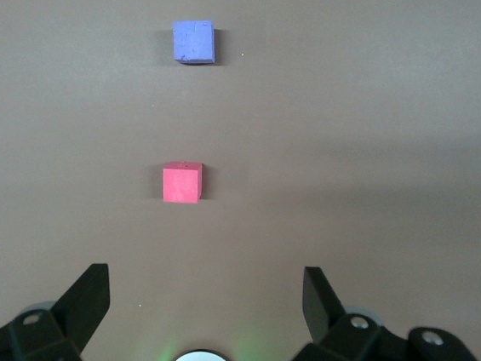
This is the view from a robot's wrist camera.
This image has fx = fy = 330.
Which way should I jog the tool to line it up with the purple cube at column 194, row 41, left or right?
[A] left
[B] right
A
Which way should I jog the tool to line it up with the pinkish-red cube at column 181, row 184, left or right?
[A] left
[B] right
A
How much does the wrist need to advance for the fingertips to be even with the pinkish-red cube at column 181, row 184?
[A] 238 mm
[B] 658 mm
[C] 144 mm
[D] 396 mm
D
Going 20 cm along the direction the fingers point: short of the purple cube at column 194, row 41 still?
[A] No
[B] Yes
B
